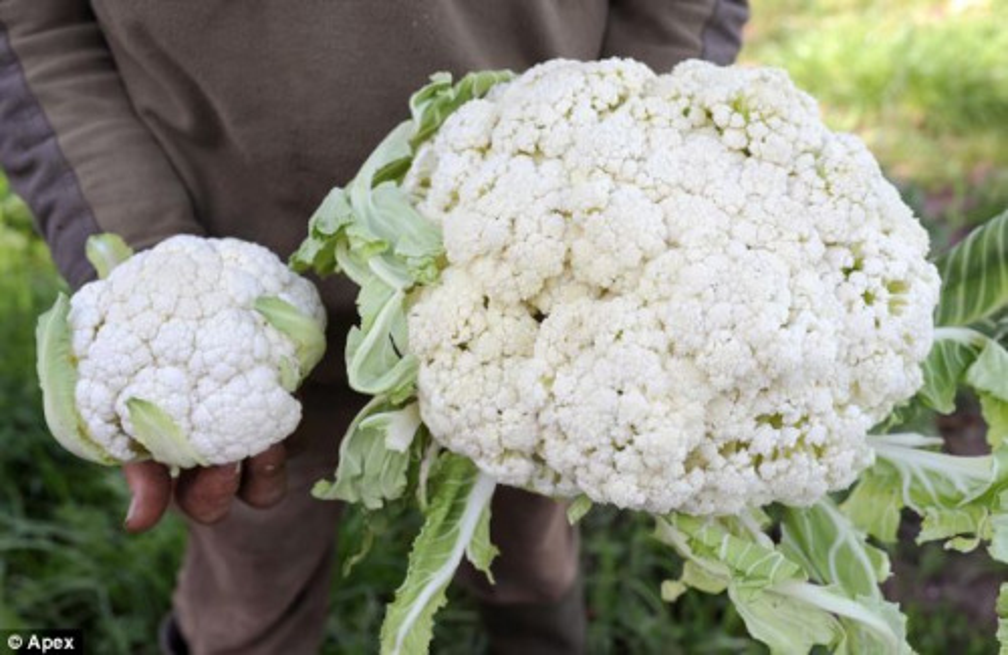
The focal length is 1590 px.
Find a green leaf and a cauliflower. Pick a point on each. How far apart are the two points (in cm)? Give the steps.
Green leaf: pixel (63, 383), depth ≈ 85.5 cm
Cauliflower: pixel (662, 287), depth ≈ 82.2 cm
Gap in the image plane ≈ 32.2 cm
Depth gap = 85.5 - 82.2 = 3.3 cm
Distance = √(gap in the image plane² + depth gap²) = √(32.2² + 3.3²) = 32.4 cm
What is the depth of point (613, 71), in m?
0.872
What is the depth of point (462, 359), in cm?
85.0
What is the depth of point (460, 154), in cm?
87.8
